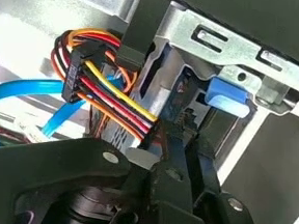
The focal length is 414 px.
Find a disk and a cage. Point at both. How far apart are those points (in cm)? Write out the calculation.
Disk: at (227, 98), depth ≈ 15.4 cm
Cage: at (287, 72), depth ≈ 14.4 cm
Offset across the image ≈ 2.1 cm
Depth offset = 15.4 - 14.4 = 1.0 cm
Straight-line distance = √(offset across the image² + depth offset²) = √(2.1² + 1.0²) = 2.3 cm
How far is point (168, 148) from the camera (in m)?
0.136
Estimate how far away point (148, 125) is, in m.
0.160
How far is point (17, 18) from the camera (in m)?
0.280
